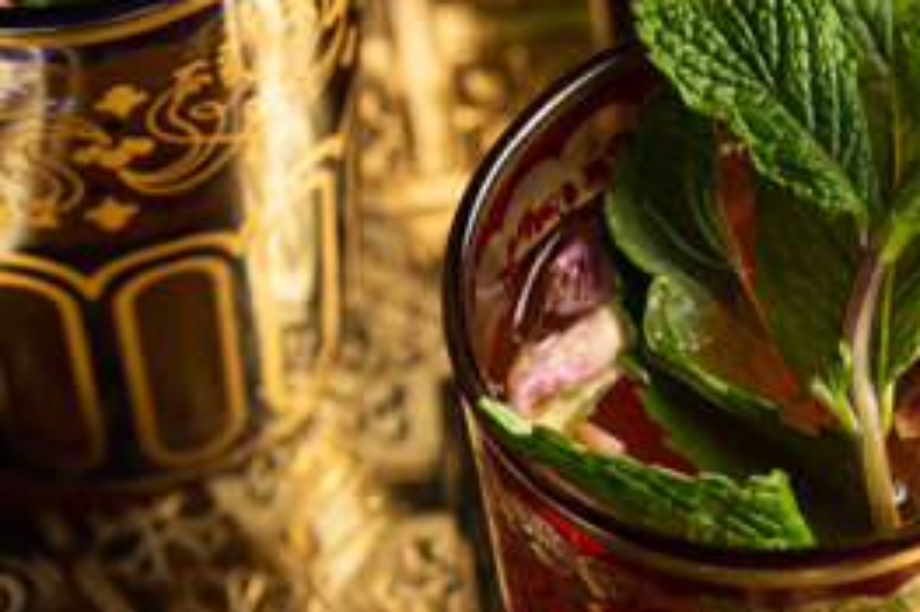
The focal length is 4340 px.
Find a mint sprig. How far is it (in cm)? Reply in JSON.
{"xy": [841, 197], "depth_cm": 38.1}
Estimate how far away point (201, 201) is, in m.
0.44
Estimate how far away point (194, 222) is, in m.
0.44
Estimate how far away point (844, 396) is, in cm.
38.4
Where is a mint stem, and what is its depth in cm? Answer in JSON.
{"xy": [865, 382], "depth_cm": 38.4}
